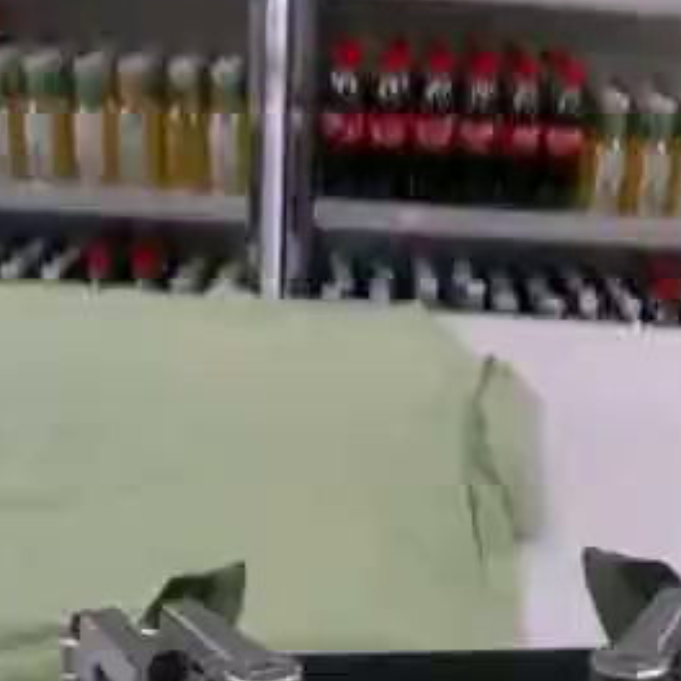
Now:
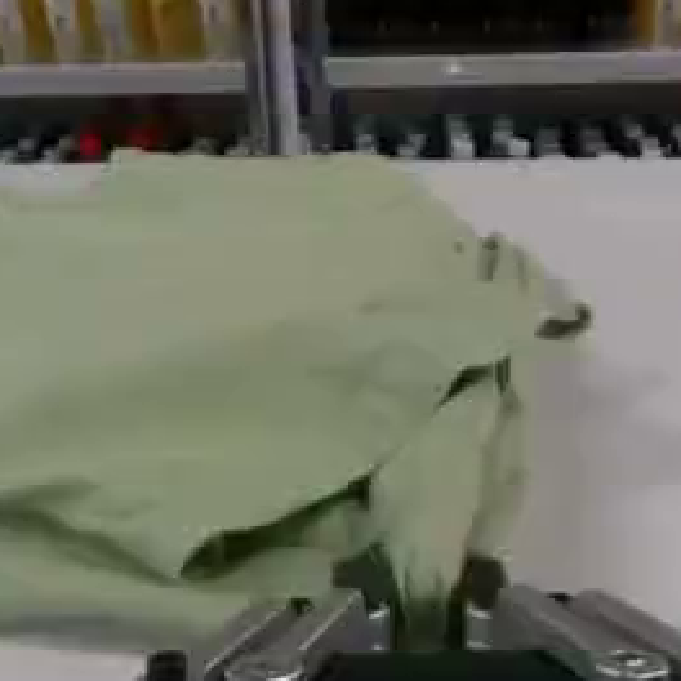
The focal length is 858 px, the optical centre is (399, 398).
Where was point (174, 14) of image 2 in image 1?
[186, 154]
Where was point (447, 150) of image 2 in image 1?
[414, 286]
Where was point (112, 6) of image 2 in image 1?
[134, 143]
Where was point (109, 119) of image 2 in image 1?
[117, 236]
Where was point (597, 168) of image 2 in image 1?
[547, 327]
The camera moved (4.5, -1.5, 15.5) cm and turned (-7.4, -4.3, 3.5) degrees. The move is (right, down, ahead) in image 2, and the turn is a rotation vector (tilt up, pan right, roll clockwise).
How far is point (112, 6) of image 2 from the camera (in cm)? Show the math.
In image 1: (134, 143)
Lens distortion: small
Corrected for the turn = (134, 143) rotated by (7.4, 4.3, -3.5) degrees = (174, 39)
Shift in x = 174 - 112 = 62 px
Pixels from centre = 174 - 399 = -225 px
Depth = (focal length * move right - pixels from centre * move ahead) / shift = (858 * 4.5 - (-225) * 15.5) / 62 = (3861 - (-3487.5)) / 62 = 7348.5 / 62 = 118.5 cm
